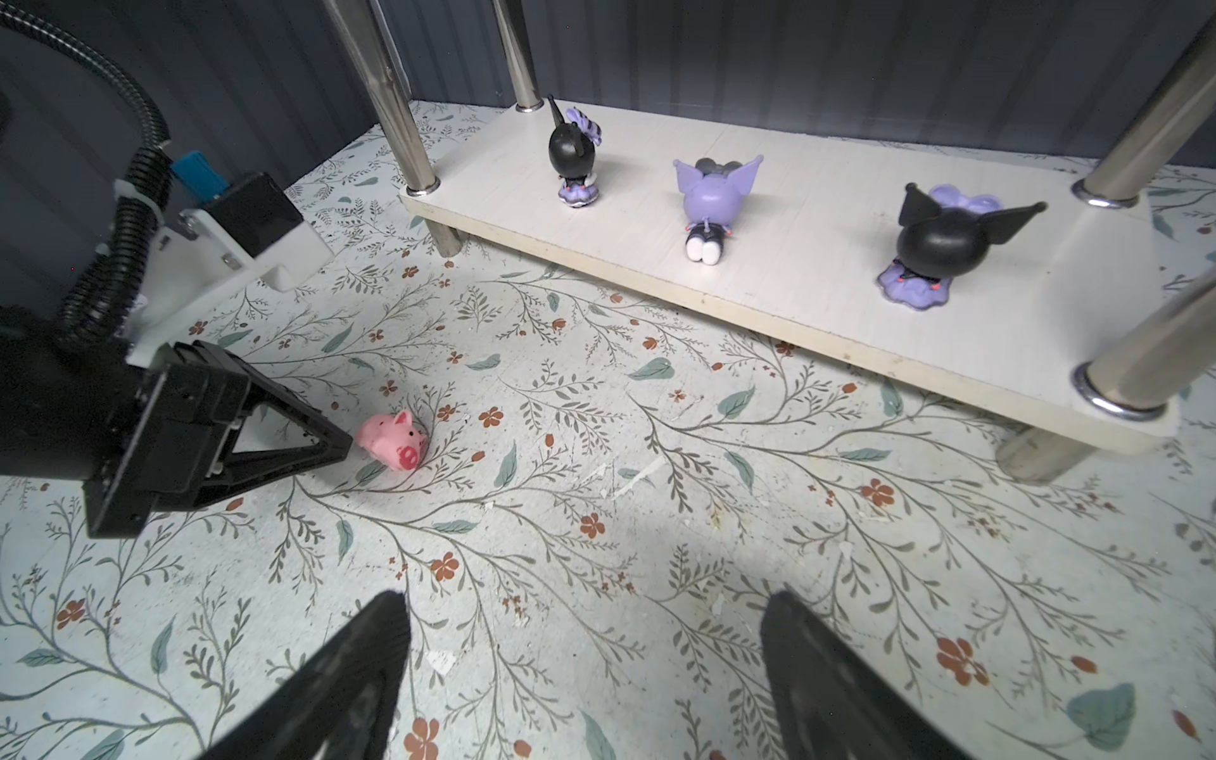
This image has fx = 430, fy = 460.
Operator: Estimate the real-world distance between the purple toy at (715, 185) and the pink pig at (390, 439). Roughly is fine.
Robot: 25 centimeters
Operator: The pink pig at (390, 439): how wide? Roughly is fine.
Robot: 4 centimeters
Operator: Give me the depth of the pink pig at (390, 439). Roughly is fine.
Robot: 27 centimeters
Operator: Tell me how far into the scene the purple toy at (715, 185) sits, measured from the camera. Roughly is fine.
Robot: 26 centimeters
